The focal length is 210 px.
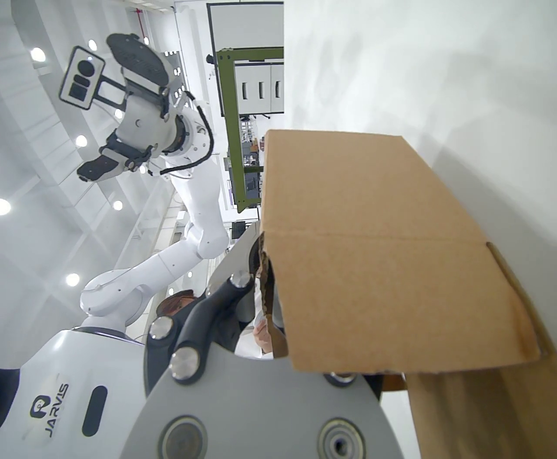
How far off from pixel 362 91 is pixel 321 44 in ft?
0.393

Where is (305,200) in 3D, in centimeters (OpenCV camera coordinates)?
(1.2, -0.7, 7.9)

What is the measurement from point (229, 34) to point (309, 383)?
158.4cm

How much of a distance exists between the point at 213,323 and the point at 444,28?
17.1cm

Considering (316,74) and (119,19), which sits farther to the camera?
(119,19)

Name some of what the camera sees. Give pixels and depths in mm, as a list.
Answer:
- carton (383, 260): 65 mm

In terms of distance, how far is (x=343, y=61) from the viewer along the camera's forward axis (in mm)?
199

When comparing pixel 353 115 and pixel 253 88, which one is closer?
pixel 353 115

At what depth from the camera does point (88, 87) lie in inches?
8.84

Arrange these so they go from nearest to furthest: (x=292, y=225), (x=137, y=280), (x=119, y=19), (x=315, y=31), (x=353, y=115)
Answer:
(x=292, y=225), (x=353, y=115), (x=315, y=31), (x=137, y=280), (x=119, y=19)

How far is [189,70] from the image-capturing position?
16.787 ft

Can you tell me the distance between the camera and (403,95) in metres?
0.130

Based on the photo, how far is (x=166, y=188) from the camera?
601.7 cm

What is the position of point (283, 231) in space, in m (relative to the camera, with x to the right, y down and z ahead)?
(0.003, 0.004, 0.070)

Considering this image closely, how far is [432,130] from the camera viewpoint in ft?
0.370

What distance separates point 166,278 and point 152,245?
5400 mm

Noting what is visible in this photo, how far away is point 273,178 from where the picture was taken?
8.6cm

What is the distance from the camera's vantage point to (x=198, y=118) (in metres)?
0.334
